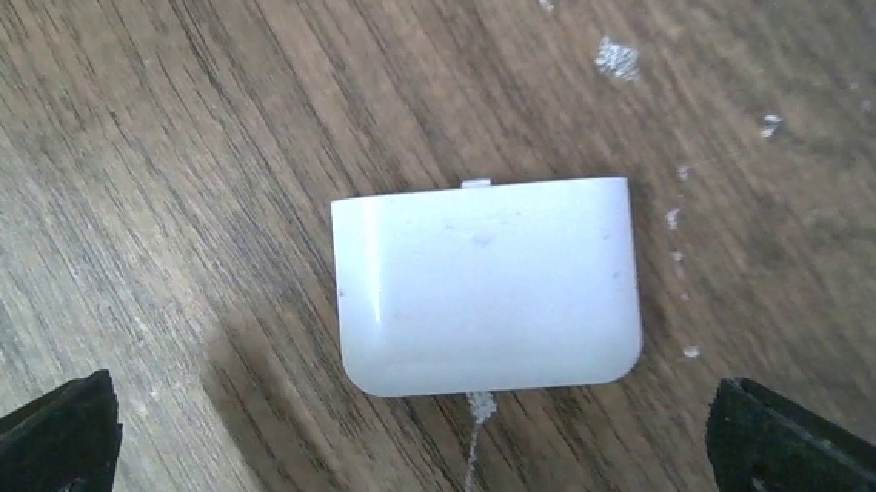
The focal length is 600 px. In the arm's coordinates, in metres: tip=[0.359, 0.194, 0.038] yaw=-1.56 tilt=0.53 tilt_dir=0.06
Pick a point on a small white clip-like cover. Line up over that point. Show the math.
Small white clip-like cover: pixel (478, 288)
Where the gripper would land: (433, 399)
Offset right in the image ≈ 0.007 m
Offset up in the image ≈ 0.020 m
Image right, in the arm's axes = (cos(yaw), sin(yaw)) = (cos(-1.56), sin(-1.56)) = (0.011, -1.000)
Image up, in the arm's axes = (-sin(yaw), cos(yaw)) = (1.000, 0.011)
Move = offset right × image right + offset up × image up = 0.007 × (0.011, -1.000) + 0.020 × (1.000, 0.011) = (0.020, -0.007) m
New position = tip + move = (0.359, 0.194) + (0.020, -0.007) = (0.379, 0.187) m
Length of the move = √(0.020² + (-0.007)²) = 0.021 m
Lined up before the move (within 0.02 m)? 0.021 ≥ 0.02, so no
